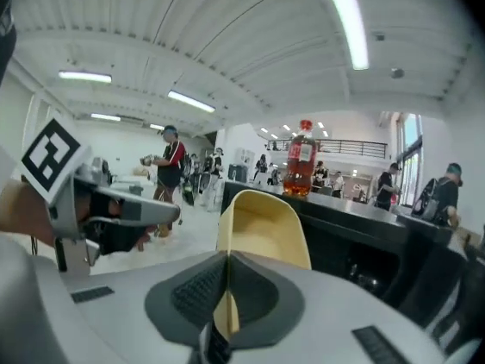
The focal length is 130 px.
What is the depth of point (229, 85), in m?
2.147
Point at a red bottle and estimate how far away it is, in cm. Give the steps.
Position in the image: (300, 166)
Endpoints: (287, 155), (315, 160)
Apparent span = sqrt((315 - 287)**2 + (160 - 155)**2) = 28 px
Actual span ~ 5.7 cm
Depth = focal length * actual span / apparent span = 130 * 5.7 / 28 = 26.5 cm
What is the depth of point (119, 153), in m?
4.423
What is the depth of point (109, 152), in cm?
419.4
